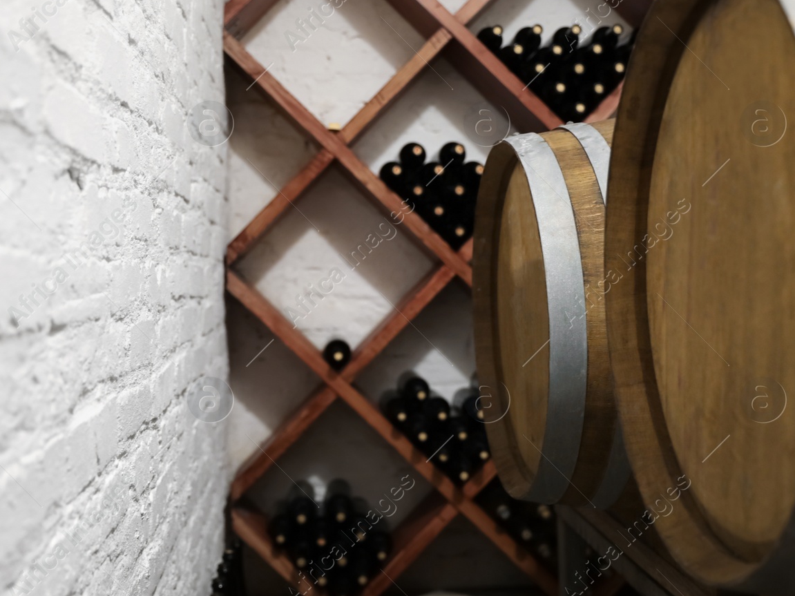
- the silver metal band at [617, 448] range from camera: 1.34m
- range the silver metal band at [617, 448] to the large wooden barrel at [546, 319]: 0.23m
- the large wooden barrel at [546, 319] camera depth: 1.39m
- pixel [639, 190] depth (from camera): 1.15m
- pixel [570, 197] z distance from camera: 1.38m
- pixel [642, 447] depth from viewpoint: 1.11m
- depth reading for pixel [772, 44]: 0.89m
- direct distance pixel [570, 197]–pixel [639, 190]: 0.23m
